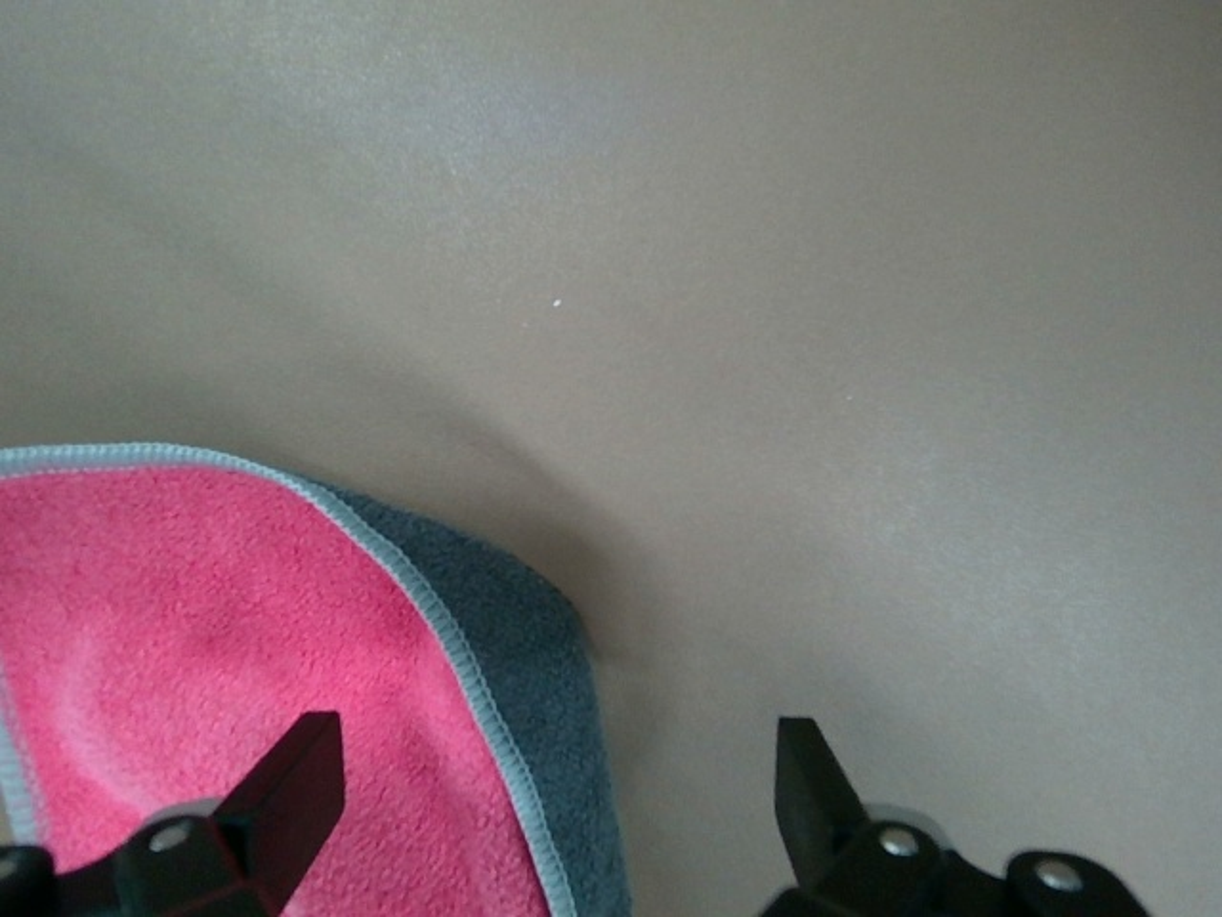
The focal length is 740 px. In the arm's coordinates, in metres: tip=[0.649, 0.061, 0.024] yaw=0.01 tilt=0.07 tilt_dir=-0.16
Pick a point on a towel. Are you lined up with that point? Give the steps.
Towel: pixel (197, 597)
Going straight down, the gripper lands at: (566, 714)
Error right in the image ≈ -0.087 m
Error up in the image ≈ 0.028 m
Image right, in the arm's axes = (cos(yaw), sin(yaw)) = (cos(0.01), sin(0.01)) = (1.000, 0.010)
Image up, in the arm's axes = (-sin(yaw), cos(yaw)) = (-0.010, 1.000)
Move = error right × image right + error up × image up = -0.087 × (1.000, 0.010) + 0.028 × (-0.010, 1.000) = (-0.087, 0.027) m
Goal = tip + move = (0.649, 0.061) + (-0.087, 0.027) = (0.562, 0.088) m
Length of the move = √((-0.087)² + 0.027²) = 0.091 m
Lined up (within 0.02 m)? 0.091 ≥ 0.02, so no
